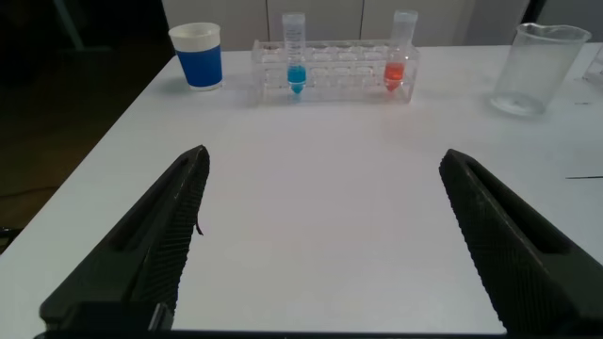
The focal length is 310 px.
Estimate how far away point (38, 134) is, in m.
1.86
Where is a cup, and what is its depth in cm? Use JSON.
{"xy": [205, 60], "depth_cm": 47.4}
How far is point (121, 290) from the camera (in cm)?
6.5
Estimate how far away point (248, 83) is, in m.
0.53
